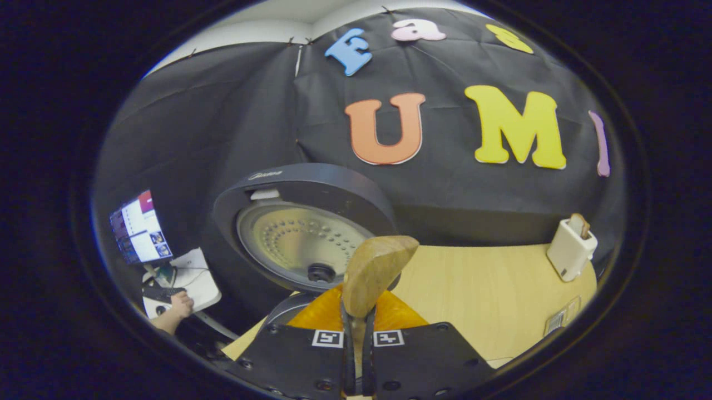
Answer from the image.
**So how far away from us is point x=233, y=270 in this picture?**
Approximately 86 centimetres.

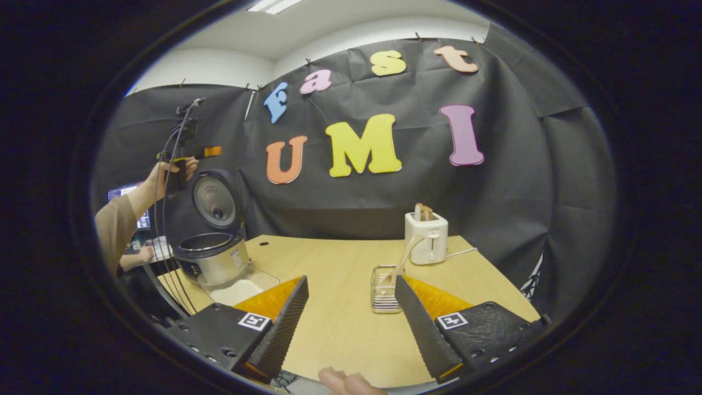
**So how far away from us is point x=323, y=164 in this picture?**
Approximately 87 centimetres.

